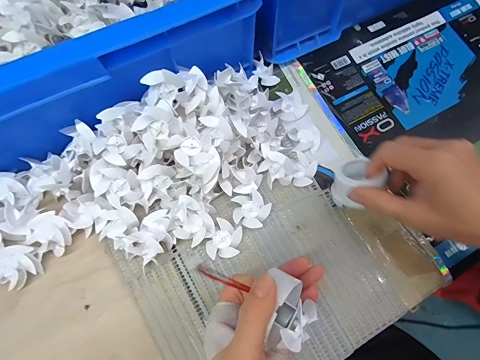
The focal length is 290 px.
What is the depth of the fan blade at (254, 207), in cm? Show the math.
Edge pixels: (233, 209), (271, 209)
True size: about 3.9 cm
Size in pixels = 271 - 233 = 38 px
Depth = focal length * true size / size in pixels = 290 * 3.9 / 38 = 29.8 cm
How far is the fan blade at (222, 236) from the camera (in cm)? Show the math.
Edge pixels: (224, 218), (224, 258)
True size: about 3.9 cm
Size in pixels = 258 - 218 = 40 px
Depth = focal length * true size / size in pixels = 290 * 3.9 / 40 = 28.3 cm
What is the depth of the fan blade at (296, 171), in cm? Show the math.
Edge pixels: (280, 167), (317, 167)
True size: about 4.0 cm
Size in pixels = 317 - 280 = 37 px
Depth = focal length * true size / size in pixels = 290 * 4.0 / 37 = 31.4 cm
